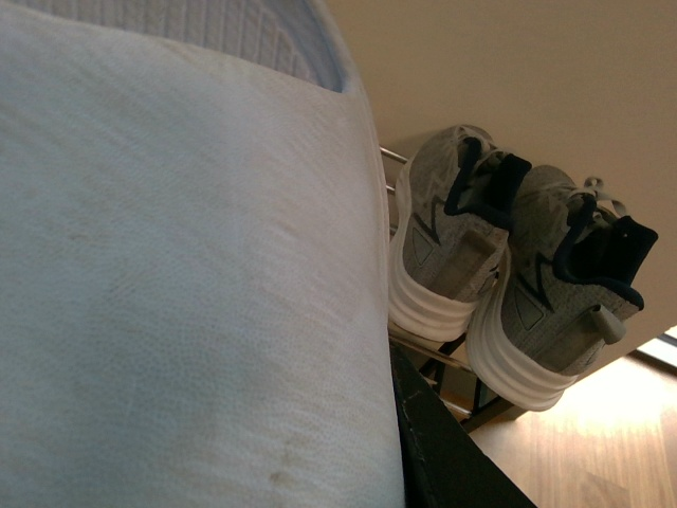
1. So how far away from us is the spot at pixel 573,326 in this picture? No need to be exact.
It's roughly 253 millimetres from the lens.
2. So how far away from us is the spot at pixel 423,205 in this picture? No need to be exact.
It's roughly 281 millimetres from the lens.
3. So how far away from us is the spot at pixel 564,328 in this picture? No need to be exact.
It's roughly 256 millimetres from the lens.
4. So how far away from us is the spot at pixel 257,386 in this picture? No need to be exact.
It's roughly 60 millimetres from the lens.
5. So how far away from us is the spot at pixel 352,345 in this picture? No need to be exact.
It's roughly 70 millimetres from the lens.
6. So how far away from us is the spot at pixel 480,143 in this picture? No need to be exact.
It's roughly 284 millimetres from the lens.
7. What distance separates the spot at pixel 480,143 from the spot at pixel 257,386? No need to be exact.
About 267 millimetres apart.
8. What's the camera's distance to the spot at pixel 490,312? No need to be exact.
286 millimetres, roughly.
